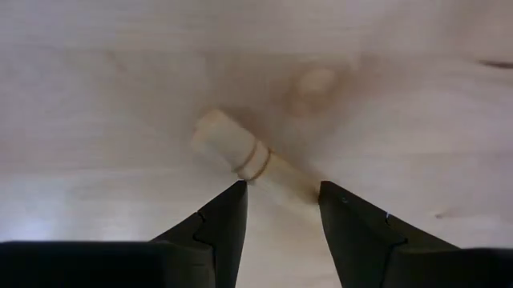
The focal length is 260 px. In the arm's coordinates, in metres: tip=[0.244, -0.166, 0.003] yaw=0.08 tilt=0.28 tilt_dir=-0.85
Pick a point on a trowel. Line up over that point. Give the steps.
Trowel: pixel (244, 156)
Where the gripper would land: (277, 177)
Offset right in the image ≈ -0.014 m
Offset up in the image ≈ 0.013 m
Image right, in the arm's axes = (cos(yaw), sin(yaw)) = (cos(0.08), sin(0.08)) = (0.997, 0.080)
Image up, in the arm's axes = (-sin(yaw), cos(yaw)) = (-0.080, 0.997)
Move = offset right × image right + offset up × image up = -0.014 × (0.997, 0.080) + 0.013 × (-0.080, 0.997) = (-0.015, 0.012) m
Goal = tip + move = (0.244, -0.166) + (-0.015, 0.012) = (0.229, -0.154) m
Length of the move = √((-0.015)² + 0.012²) = 0.019 m
Lined up before the move (within 0.02 m)? 0.019 < 0.02, so yes
